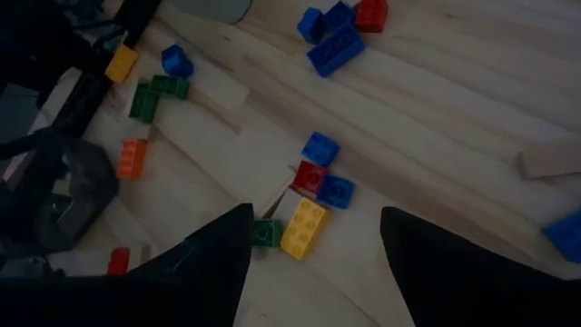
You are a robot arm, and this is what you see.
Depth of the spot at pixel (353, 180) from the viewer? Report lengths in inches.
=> 13.4
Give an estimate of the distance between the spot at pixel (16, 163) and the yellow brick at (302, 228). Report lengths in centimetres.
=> 57.9
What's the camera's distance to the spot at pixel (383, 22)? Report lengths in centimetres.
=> 35.4
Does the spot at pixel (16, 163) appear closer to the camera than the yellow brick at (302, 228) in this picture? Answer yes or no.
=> no
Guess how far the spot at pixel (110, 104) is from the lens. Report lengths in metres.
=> 0.564
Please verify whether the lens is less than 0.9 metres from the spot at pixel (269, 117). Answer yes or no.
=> yes
